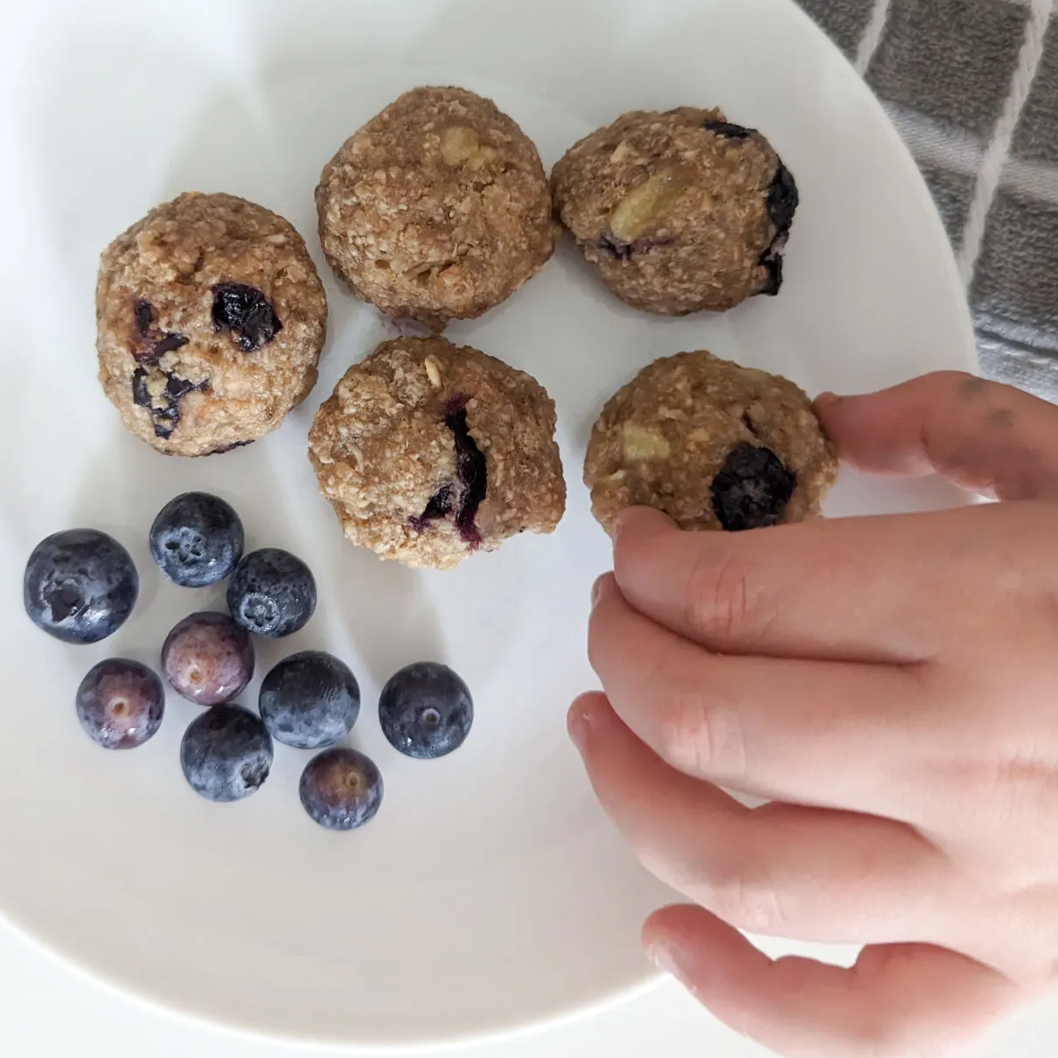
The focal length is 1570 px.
the baked-in blueberry located at <778, 224> longest dimension (meters): 0.019
gripper opening for the fresh blueberry located at <79, 586> (meters): 0.017
measured depth of the baked-in blueberry located at <778, 224> (meters): 0.230
